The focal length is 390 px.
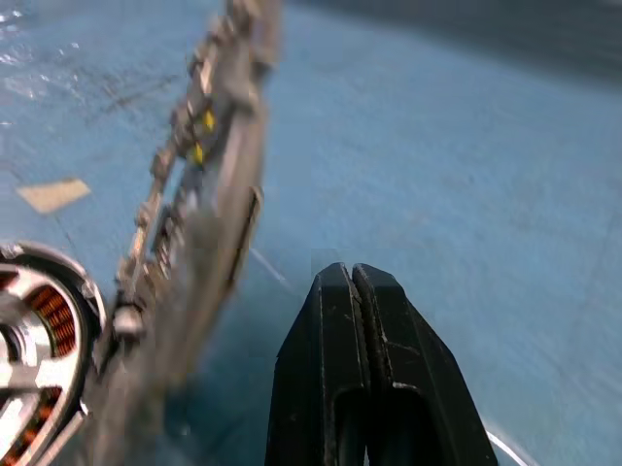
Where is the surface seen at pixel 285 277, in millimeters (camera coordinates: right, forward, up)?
(-9, 159, -17)

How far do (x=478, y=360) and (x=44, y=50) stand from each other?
389 millimetres

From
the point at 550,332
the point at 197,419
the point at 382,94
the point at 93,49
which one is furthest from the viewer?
the point at 93,49

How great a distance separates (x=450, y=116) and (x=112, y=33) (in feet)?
1.02

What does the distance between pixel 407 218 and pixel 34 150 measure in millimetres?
215

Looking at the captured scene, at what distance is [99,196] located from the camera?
0.19 m

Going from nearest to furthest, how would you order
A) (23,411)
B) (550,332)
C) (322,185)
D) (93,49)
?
(23,411) < (550,332) < (322,185) < (93,49)

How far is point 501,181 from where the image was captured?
20.0 cm

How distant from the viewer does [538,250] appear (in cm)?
16.8

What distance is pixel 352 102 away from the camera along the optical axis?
261 millimetres

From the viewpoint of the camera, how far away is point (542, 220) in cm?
18.0

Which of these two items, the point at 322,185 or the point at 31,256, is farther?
the point at 322,185

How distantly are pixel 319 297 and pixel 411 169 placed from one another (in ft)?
0.49

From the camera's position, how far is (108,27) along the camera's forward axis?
1.192 feet

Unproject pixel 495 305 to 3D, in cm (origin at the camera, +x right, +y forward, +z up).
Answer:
(7.4, 15.0, -2.7)

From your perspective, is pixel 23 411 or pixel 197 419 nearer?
pixel 23 411

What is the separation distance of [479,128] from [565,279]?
117 millimetres

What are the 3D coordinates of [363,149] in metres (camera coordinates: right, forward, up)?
(0.033, 0.221, 0.050)

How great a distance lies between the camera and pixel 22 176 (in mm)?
206

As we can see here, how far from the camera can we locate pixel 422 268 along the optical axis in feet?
0.53

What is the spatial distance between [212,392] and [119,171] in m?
0.14

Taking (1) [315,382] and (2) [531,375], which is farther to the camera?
(2) [531,375]

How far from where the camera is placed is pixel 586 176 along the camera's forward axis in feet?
0.68
